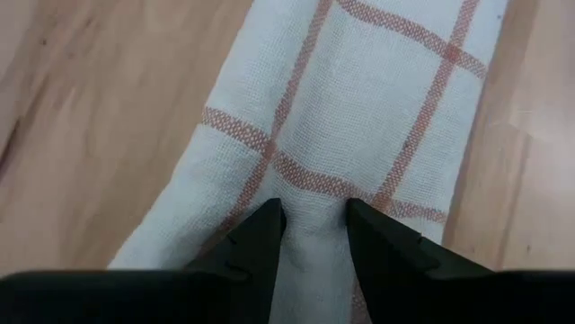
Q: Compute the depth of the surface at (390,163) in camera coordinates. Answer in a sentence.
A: The surface at (390,163) has a depth from the camera of 12 centimetres.
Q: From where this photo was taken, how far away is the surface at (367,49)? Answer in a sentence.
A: Seen from the camera, the surface at (367,49) lies at a depth of 12 centimetres.
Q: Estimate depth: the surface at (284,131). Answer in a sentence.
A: The surface at (284,131) has a depth from the camera of 11 centimetres.
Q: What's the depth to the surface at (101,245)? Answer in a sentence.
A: The distance between the camera and the surface at (101,245) comes out to 10 centimetres.
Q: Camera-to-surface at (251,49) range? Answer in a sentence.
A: The estimated depth of the surface at (251,49) from the camera is 11 centimetres.
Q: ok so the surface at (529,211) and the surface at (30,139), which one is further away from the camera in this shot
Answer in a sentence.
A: In this photo, of the surface at (529,211) and the surface at (30,139), the more distant one is the surface at (529,211).
